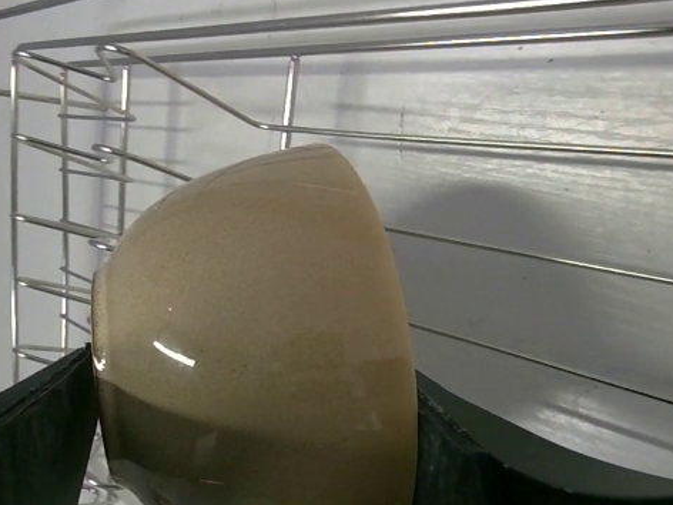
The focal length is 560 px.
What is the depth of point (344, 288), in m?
0.104
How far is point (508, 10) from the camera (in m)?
0.178
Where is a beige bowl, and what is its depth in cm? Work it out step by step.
Position in the image: (253, 340)
Opposite edges: (99, 384), (410, 345)
Size in the image = sqrt((410 - 99)^2 + (384 - 345)^2) = 313 px
Actual size: about 6.4 cm
Distance from the camera = focal length * actual size / size in the image = 560 * 6.4 / 313 = 11.5 cm
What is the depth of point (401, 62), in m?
0.206
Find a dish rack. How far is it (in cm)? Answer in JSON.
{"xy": [104, 130], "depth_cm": 34.0}
